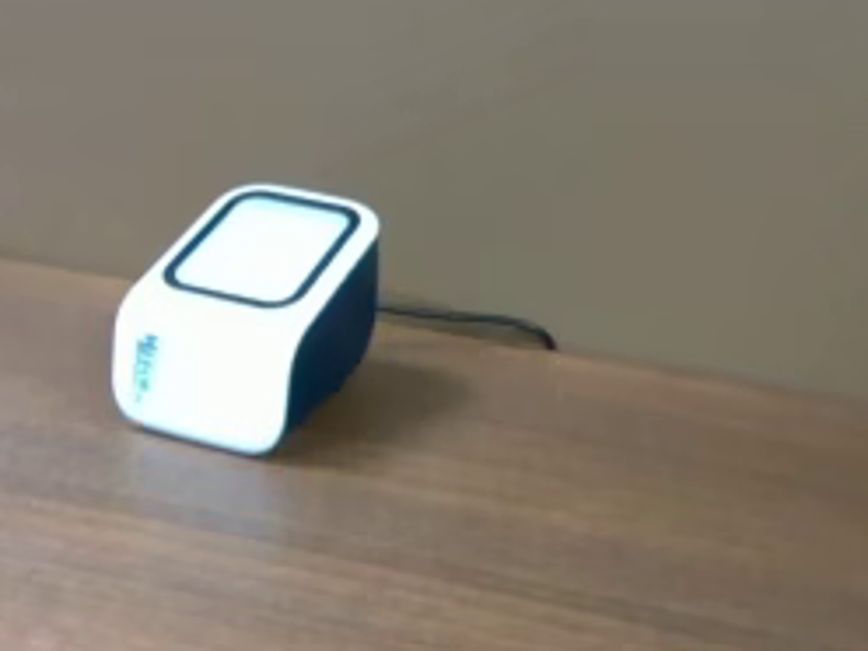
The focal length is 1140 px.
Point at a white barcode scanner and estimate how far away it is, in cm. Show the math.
Location: (246, 320)
Opposite edges: (135, 286), (366, 344)
Span in pixels = √((366 − 135)² + (344 − 286)²) = 238 px
Real span ≈ 10.9 cm
Depth = focal length × real span ÷ span in pixels = 1140 × 10.9 ÷ 238 = 52.2 cm
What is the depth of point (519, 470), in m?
0.522
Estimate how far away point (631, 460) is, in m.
0.540
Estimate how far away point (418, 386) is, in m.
0.588
